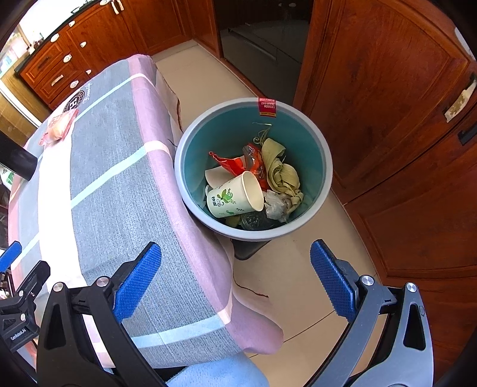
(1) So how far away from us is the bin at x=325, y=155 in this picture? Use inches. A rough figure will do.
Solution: 10 in
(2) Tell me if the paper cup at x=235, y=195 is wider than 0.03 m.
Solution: yep
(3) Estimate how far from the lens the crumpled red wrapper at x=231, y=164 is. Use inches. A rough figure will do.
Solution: 12 in
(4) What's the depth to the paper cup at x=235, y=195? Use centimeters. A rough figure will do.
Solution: 28 cm
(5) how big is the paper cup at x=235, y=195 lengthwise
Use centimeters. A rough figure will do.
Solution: 10 cm
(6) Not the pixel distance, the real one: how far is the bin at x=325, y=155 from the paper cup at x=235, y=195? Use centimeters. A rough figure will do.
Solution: 15 cm
